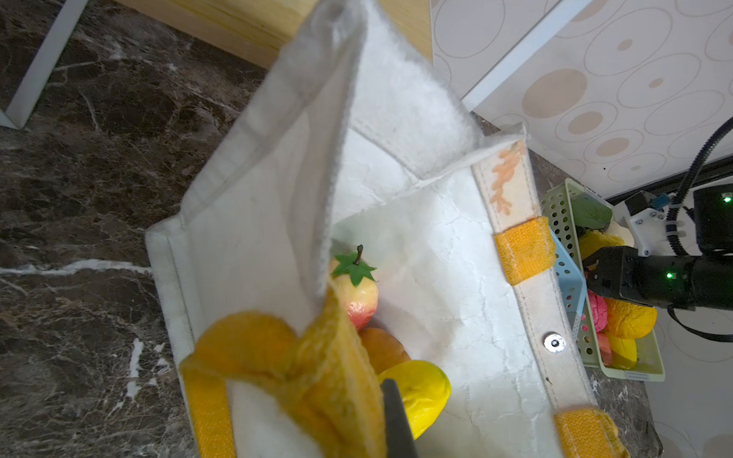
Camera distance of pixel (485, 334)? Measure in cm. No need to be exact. Roughly 24 centimeters.
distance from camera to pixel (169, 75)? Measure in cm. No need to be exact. Roughly 29 centimeters.
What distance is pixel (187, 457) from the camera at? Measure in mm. Roughly 215 millimeters.
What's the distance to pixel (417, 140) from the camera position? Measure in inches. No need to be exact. Roughly 5 inches.
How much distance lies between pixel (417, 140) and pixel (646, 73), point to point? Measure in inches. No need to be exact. Roughly 24 inches.
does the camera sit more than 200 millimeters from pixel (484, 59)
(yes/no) Yes.
